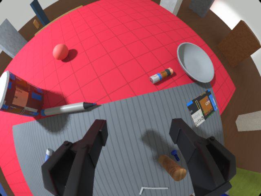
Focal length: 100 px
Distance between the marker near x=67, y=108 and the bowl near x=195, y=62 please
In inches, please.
It's about 11.8 inches.

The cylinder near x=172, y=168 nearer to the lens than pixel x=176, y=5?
Yes.

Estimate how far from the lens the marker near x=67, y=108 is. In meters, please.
Roughly 0.155 meters.

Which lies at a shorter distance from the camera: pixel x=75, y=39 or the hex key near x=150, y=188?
The hex key near x=150, y=188 is closer.

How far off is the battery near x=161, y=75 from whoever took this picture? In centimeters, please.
Somewhere near 17.7 centimeters.

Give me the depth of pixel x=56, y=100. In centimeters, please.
Looks like 17.3 centimeters.

